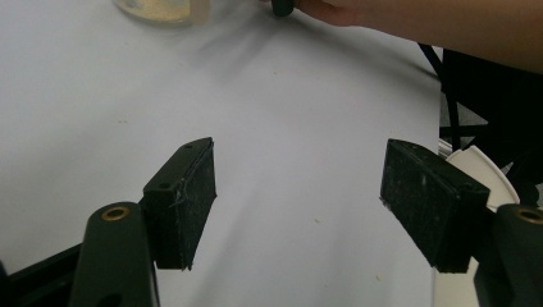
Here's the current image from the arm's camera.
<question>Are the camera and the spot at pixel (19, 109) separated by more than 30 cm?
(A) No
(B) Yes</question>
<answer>A</answer>
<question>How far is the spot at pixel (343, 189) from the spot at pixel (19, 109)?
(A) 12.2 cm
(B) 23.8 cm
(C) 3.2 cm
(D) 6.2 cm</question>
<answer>B</answer>
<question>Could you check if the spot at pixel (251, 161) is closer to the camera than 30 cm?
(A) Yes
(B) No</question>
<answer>A</answer>
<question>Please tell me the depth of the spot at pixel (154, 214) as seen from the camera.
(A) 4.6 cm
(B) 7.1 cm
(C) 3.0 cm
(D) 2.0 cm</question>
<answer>B</answer>
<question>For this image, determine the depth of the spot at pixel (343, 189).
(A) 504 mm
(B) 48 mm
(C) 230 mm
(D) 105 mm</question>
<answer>C</answer>
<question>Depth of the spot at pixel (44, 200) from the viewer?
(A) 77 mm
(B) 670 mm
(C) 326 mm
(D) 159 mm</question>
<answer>D</answer>
